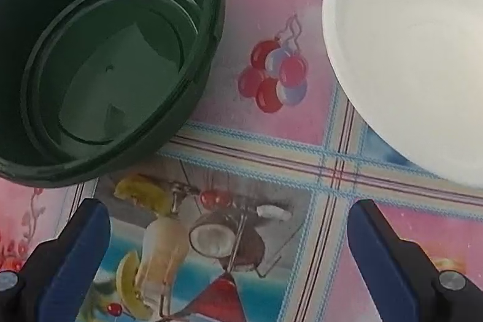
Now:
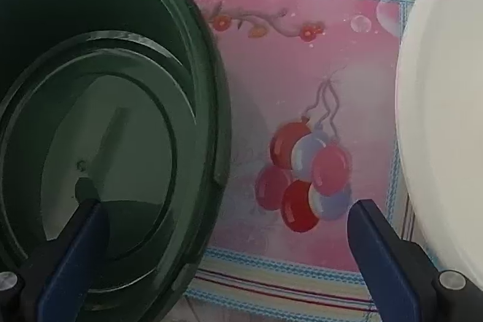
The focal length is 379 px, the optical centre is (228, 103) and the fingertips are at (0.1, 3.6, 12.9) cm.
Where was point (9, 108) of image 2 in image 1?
[49, 36]
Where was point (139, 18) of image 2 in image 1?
out of view
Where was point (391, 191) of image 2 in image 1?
[336, 89]
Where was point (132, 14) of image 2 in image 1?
out of view
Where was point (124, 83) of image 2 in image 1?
[148, 14]
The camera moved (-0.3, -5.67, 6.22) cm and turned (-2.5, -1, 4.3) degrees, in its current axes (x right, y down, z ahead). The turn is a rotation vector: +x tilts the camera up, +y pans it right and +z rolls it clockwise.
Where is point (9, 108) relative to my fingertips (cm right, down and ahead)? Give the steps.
Match in image 1: (49, 36)
Lens distortion: too large to triangulate
Depth by eye: about 19.0 cm
Right of the camera: about -12.5 cm
Down from the camera: about 0.3 cm
Offset = (right, down, depth) - fingertips = (-12.5, 0.3, 19.0) - (0.1, 3.6, 12.9) = (-12.6, -3.3, 6.1) cm
If I closed now, would that point be between the fingertips? no
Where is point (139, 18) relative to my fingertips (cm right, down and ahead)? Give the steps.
Match in image 1: out of view, so can't triangulate
Depth by eye: about 16.3 cm
Right of the camera: about -4.0 cm
Down from the camera: about -3.8 cm
Offset = (right, down, depth) - fingertips = (-4.0, -3.8, 16.3) - (0.1, 3.6, 12.9) = (-4.1, -7.4, 3.4) cm
If I closed now, would that point be between the fingertips? no
